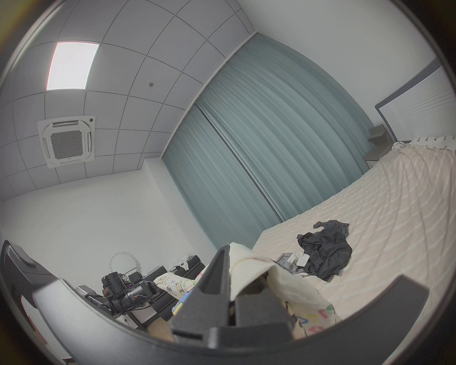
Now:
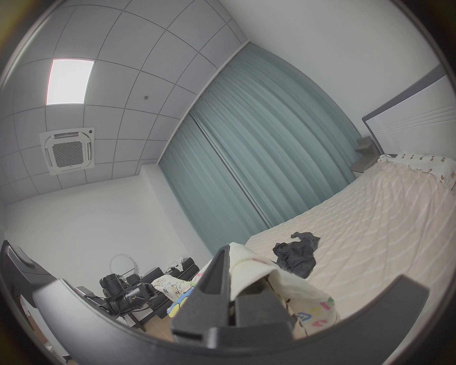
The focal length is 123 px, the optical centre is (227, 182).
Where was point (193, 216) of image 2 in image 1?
[198, 212]
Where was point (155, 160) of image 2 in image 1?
[158, 153]
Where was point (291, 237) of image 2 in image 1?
[314, 227]
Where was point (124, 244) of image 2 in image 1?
[125, 241]
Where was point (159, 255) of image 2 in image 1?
[163, 254]
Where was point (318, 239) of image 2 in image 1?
[348, 225]
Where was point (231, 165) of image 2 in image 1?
[241, 156]
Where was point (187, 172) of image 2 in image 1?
[192, 165]
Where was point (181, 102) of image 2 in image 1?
[187, 92]
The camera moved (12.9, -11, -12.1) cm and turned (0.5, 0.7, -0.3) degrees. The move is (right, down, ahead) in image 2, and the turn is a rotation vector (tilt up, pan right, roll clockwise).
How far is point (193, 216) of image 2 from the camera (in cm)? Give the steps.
In image 1: (198, 212)
Lens distortion: small
Corrected for the turn = (198, 212) rotated by (-0.5, -0.7, 0.3) degrees = (196, 213)
Shift in x = 196 − 193 = 3 px, too small to triangulate
Estimated depth ≈ 260.9 cm
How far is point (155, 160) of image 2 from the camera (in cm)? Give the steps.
In image 1: (158, 153)
Lens distortion: too large to triangulate
Estimated depth ≈ 282.0 cm
